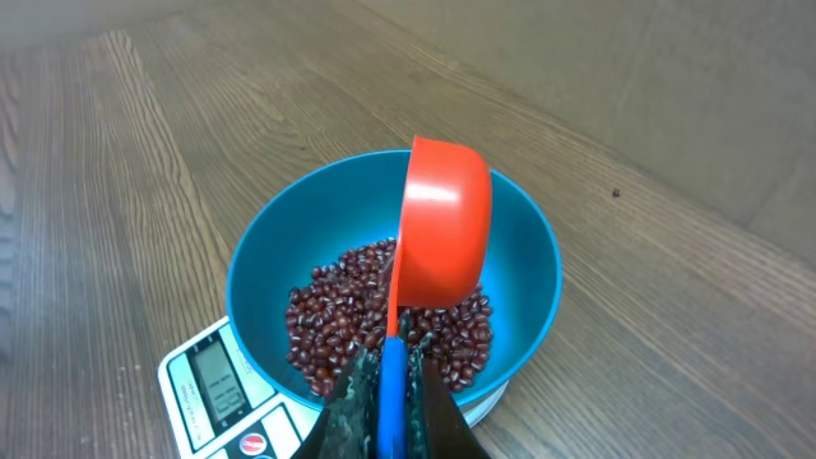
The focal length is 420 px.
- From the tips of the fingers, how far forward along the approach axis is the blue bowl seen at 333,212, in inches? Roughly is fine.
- approx. 7 in
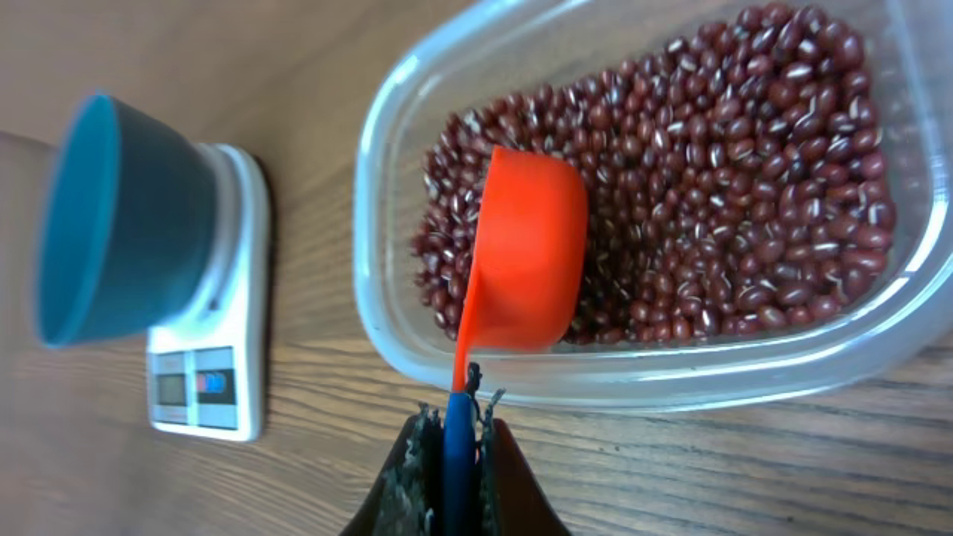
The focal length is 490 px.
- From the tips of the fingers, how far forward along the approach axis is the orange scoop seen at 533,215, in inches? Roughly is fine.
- approx. 2 in
